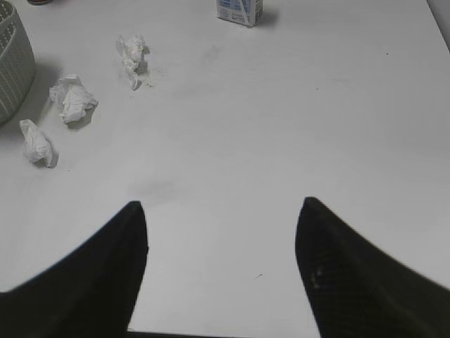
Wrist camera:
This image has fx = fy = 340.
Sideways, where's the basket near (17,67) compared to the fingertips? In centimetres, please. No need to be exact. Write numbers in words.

twenty-five centimetres left

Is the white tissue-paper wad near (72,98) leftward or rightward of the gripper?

left

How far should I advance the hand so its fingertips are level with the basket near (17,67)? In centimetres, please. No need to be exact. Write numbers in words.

thirty-five centimetres

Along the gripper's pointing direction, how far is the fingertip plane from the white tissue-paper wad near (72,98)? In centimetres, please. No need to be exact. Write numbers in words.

thirty-two centimetres

